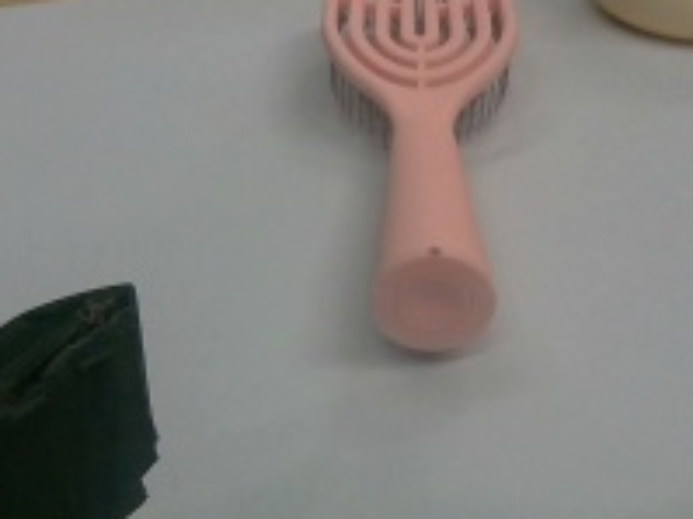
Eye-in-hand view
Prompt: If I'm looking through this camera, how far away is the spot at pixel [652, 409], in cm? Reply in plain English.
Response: The spot at pixel [652, 409] lies at roughly 18 cm from the camera.

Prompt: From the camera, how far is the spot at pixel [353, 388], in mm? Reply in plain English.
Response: The range from the camera to the spot at pixel [353, 388] is 196 mm.

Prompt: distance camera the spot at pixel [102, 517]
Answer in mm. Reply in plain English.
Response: The camera is separated from the spot at pixel [102, 517] by 80 mm.

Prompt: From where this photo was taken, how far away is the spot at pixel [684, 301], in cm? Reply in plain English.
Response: Seen from the camera, the spot at pixel [684, 301] lies at a depth of 21 cm.

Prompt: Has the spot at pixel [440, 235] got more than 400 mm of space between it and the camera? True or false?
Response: False

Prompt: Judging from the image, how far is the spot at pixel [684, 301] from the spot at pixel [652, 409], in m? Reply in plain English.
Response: The distance separating the spot at pixel [684, 301] and the spot at pixel [652, 409] is roughly 0.04 m.

